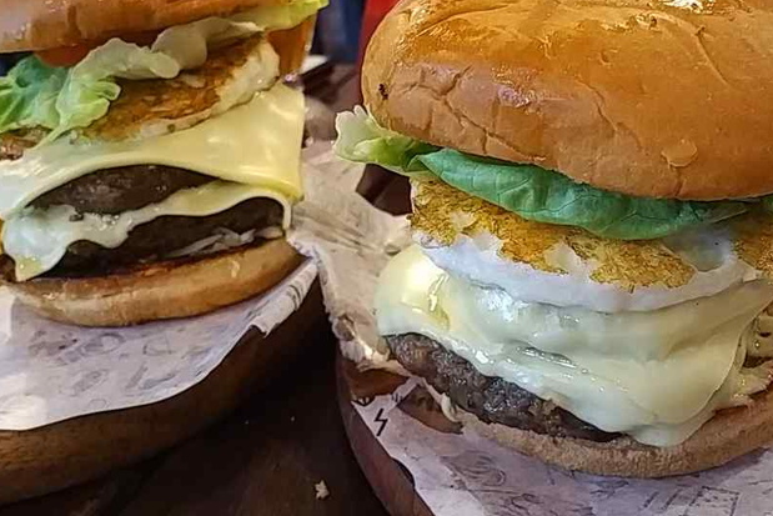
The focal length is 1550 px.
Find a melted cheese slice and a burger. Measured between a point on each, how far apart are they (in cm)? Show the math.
Melted cheese slice: at (600, 346), depth ≈ 35.0 cm
Burger: at (607, 205), depth ≈ 33.9 cm
Offset in the image plane ≈ 3.2 cm
Depth offset = 35.0 - 33.9 = 1.1 cm
Straight-line distance = √(offset in the image plane² + depth offset²) = √(3.2² + 1.1²) = 3.4 cm
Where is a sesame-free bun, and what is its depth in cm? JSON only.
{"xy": [613, 73], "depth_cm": 33.0}
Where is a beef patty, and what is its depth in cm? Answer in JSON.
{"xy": [548, 412], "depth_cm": 35.6}
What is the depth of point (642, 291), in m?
0.338
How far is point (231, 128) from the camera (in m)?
0.469
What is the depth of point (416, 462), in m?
0.366
